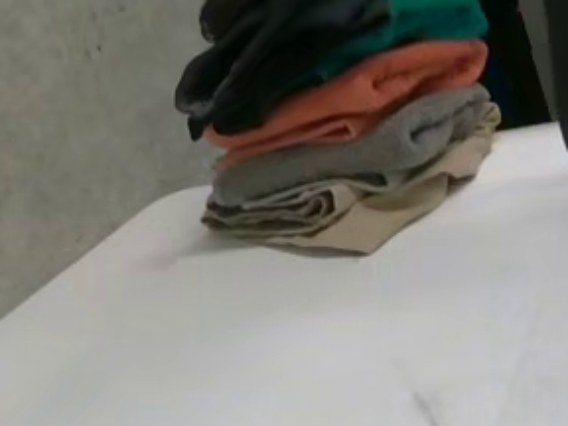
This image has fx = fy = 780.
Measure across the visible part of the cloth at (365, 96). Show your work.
Actual span ≈ 24.4 cm
Edges: (227, 161), (483, 42)
Span in the image = √((483 − 227)² + (161 − 42)²) = 282 px
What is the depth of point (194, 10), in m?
1.147
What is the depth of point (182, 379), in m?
0.523
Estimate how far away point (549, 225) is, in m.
0.544
